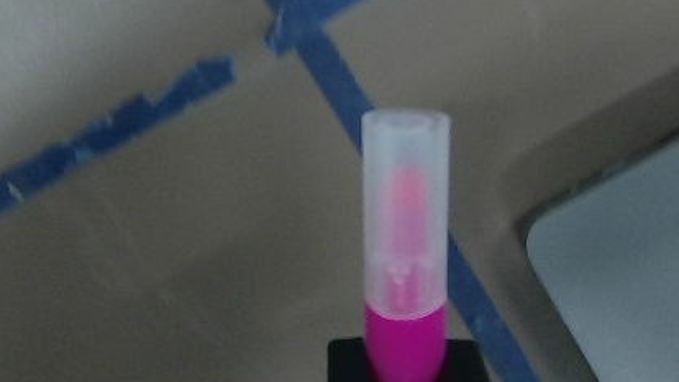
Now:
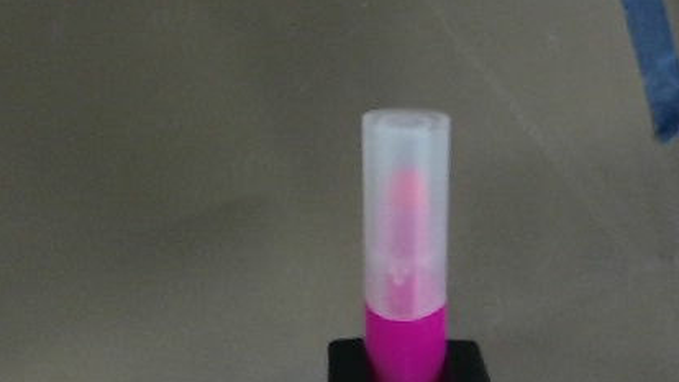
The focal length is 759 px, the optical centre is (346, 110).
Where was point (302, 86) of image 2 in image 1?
out of view
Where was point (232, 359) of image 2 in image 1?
out of view
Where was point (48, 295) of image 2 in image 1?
out of view
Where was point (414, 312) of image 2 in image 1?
moved
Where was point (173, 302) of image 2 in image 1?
out of view
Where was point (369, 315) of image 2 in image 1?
moved
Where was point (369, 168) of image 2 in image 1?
moved
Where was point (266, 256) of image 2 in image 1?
out of view
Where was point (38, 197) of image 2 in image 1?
out of view
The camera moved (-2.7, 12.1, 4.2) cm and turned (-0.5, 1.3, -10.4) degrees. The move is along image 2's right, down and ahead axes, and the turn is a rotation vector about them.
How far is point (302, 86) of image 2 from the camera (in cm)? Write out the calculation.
In image 1: out of view, so can't triangulate
Estimated depth ≈ 18.4 cm
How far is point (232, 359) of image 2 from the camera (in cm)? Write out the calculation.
In image 1: out of view, so can't triangulate
Estimated depth ≈ 19.7 cm
